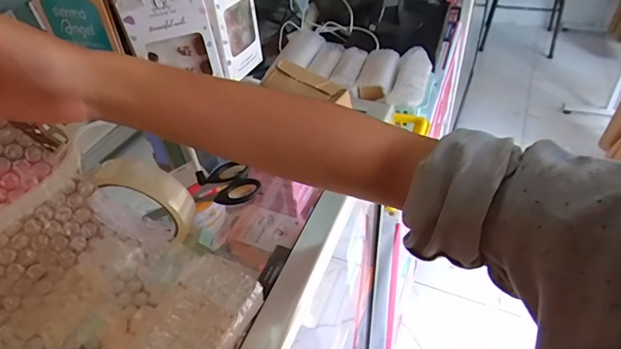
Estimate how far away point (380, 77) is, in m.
0.801
